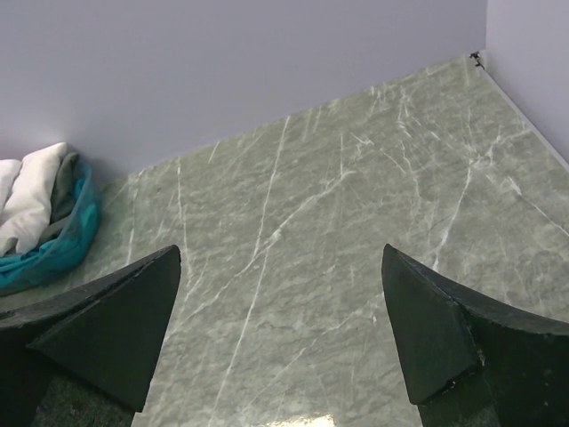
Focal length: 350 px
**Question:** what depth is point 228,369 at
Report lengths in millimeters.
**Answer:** 404 mm.

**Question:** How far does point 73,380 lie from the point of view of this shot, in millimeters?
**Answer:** 78 mm.

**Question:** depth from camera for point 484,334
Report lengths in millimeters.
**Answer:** 69 mm.

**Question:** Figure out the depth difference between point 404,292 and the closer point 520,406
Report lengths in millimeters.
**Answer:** 55 mm.

